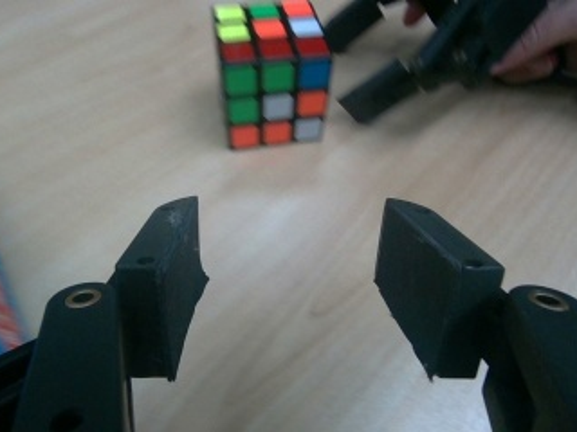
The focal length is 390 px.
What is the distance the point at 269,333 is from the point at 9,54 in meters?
0.283

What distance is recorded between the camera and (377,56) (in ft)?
0.956

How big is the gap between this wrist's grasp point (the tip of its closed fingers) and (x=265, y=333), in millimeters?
68

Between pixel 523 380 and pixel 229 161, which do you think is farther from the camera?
pixel 229 161

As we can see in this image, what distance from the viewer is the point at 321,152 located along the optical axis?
0.231 m

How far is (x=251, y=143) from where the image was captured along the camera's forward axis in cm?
22.4

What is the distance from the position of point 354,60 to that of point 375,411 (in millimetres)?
231

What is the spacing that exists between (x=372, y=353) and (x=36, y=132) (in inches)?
8.94

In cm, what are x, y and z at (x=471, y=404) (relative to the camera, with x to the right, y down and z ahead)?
(7.0, 7.3, 15.6)

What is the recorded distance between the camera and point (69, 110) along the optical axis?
240mm

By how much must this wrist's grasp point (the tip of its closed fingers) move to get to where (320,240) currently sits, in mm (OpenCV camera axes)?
(16, 4, 82)

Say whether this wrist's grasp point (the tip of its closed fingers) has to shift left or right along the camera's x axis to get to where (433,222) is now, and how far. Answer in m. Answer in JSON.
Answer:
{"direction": "right", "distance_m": 0.033}

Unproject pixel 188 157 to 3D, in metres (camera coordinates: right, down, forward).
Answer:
(-0.058, -0.034, 0.223)

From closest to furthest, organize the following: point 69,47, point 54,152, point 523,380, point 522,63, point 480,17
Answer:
1. point 523,380
2. point 480,17
3. point 54,152
4. point 522,63
5. point 69,47

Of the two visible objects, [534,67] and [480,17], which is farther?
[534,67]

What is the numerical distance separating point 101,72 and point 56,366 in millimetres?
265

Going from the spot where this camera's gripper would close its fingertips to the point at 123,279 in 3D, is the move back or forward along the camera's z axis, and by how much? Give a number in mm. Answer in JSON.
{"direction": "back", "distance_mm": 44}

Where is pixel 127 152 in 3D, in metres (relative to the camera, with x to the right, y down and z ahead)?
(-0.095, -0.038, 0.222)

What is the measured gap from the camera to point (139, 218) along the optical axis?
0.643ft

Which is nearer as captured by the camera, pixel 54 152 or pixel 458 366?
pixel 458 366

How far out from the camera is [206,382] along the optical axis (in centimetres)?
15.3

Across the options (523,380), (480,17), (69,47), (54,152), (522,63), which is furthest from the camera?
(69,47)

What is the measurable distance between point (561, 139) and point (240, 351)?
226 mm

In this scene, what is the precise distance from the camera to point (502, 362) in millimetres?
72

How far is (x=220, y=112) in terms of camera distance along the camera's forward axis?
0.808ft

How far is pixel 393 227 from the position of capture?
0.327 ft
